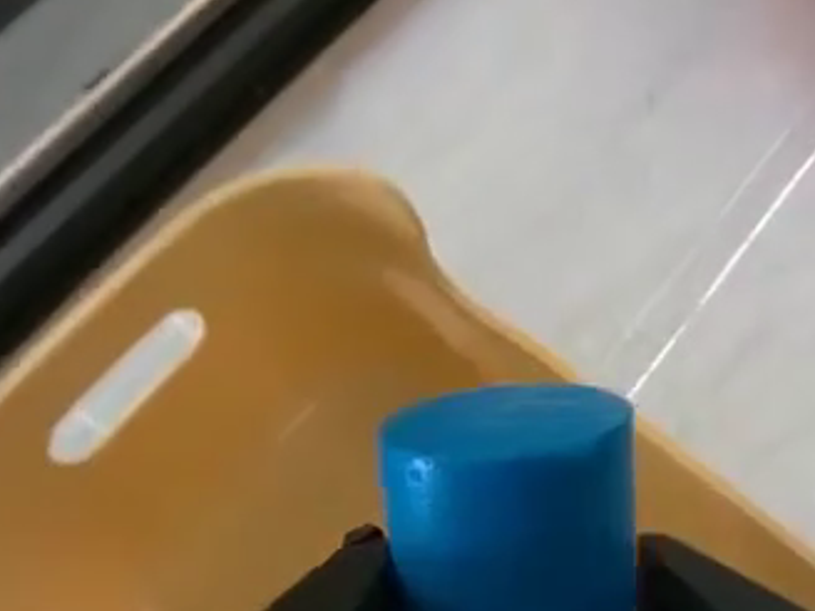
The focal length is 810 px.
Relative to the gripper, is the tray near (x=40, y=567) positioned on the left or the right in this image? Left
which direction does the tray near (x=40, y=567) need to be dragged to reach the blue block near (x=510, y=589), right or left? Right
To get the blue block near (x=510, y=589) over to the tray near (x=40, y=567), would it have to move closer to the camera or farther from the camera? Farther
